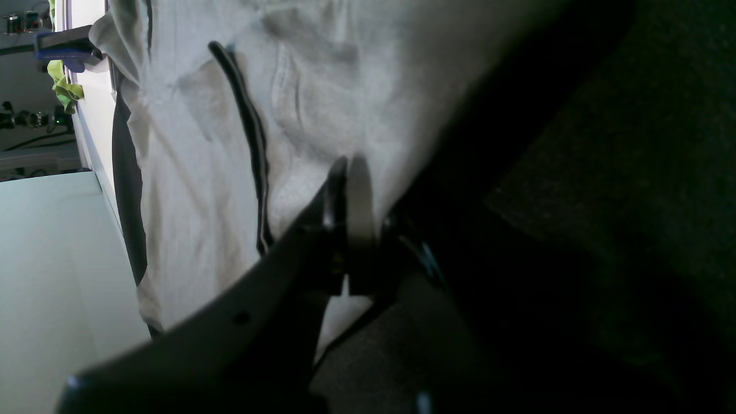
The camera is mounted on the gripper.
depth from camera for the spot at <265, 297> About 0.063 m
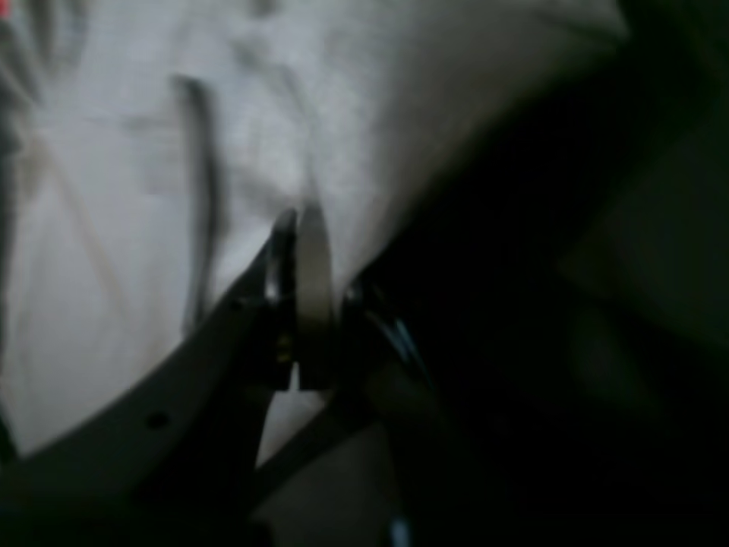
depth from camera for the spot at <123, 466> About 0.047 m
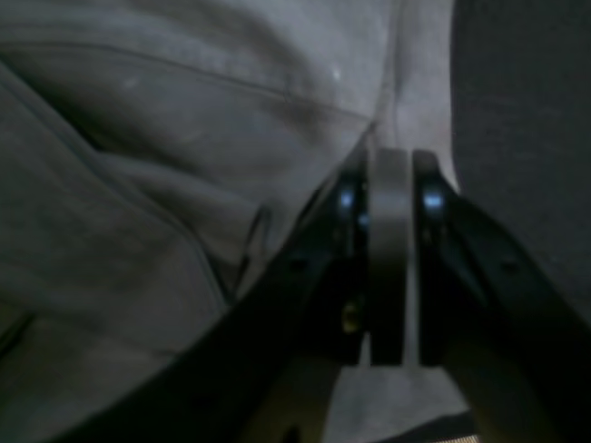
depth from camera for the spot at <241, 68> About 0.159 m
